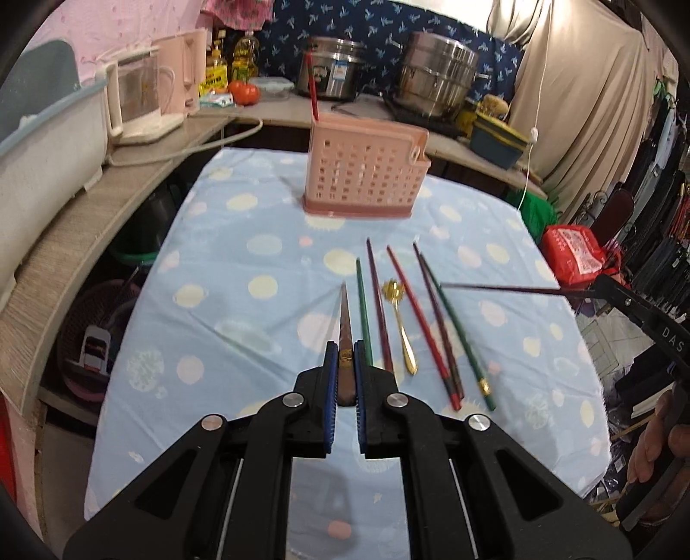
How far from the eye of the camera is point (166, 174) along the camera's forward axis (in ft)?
1.119

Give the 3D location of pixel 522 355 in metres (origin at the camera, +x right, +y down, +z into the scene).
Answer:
(0.243, 0.104, 0.295)

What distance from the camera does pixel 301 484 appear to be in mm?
171

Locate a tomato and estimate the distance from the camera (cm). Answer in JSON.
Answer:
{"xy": [243, 91], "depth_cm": 63.4}

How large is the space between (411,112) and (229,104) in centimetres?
61.2

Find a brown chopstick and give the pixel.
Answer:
[345, 327]

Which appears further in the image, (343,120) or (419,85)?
(419,85)

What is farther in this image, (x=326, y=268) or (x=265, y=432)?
(x=326, y=268)

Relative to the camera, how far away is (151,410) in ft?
0.585

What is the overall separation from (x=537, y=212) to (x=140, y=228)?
53.47 inches

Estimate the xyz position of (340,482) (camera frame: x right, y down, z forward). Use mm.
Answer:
(-4, 174, 179)

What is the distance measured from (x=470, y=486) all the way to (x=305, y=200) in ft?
1.331

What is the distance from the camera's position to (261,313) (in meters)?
0.275

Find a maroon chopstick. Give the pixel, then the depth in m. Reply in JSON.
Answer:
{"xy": [380, 306], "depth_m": 0.309}

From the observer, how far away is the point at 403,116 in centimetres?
78.0

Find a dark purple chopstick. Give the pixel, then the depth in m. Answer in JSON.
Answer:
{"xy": [438, 318], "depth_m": 0.311}

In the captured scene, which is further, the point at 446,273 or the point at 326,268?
the point at 446,273

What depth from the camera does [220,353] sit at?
0.235 meters

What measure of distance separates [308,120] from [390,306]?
1.929 ft

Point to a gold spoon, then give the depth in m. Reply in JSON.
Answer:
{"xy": [403, 327], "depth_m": 0.297}

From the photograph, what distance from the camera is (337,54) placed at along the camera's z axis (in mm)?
685

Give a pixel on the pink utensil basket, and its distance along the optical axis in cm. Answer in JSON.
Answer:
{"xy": [367, 176], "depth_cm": 36.6}

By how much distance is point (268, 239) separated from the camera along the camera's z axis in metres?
0.349
